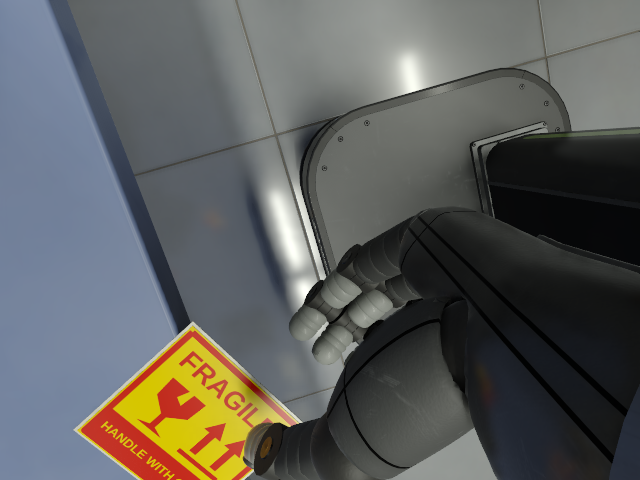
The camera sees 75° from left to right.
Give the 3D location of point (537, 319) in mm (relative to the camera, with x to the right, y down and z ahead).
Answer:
(31, 12, 60)

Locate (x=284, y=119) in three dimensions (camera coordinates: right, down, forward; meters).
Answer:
(-0.074, -0.250, 0.861)

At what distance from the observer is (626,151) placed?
39.5 centimetres

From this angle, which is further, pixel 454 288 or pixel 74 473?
pixel 74 473

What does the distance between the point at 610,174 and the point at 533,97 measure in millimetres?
299

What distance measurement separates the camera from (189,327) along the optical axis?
14.2 cm

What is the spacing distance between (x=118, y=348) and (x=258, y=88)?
0.785 m

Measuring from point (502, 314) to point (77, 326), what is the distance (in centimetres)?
13.3

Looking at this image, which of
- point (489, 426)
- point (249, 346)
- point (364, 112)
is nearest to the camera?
point (489, 426)

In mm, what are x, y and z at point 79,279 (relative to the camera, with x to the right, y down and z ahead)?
(-78, 13, 135)

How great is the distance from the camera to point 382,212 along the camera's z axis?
2.196 feet

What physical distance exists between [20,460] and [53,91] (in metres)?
0.127

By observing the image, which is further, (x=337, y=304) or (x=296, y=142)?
(x=296, y=142)

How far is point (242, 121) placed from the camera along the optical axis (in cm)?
85.4

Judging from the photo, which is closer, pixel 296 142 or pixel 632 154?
pixel 632 154

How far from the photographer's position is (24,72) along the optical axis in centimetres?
12.1

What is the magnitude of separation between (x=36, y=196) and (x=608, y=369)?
0.487 feet

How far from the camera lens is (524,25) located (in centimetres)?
87.2

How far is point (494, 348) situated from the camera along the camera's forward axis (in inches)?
2.44

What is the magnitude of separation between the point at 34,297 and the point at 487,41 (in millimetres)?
964

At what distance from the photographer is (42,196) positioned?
129 mm

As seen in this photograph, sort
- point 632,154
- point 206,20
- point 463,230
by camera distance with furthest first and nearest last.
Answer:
point 206,20 > point 632,154 > point 463,230

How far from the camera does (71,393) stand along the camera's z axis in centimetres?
14.3
